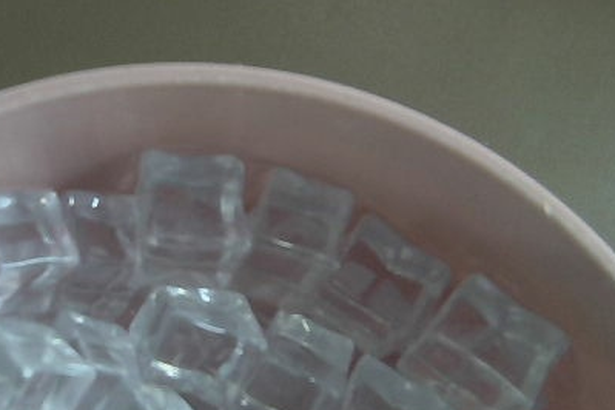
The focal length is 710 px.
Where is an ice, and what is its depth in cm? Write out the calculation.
Location: (486, 352)
Edge pixels: (451, 405), (527, 311)
Apparent size = √((527 − 451)² + (405 − 311)²) = 121 px
True size ≈ 2.6 cm
Distance = focal length × true size / apparent size = 710 × 2.6 / 121 = 15.3 cm
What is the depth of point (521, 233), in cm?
13.3
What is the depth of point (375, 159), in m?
0.137
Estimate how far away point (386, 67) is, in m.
0.226
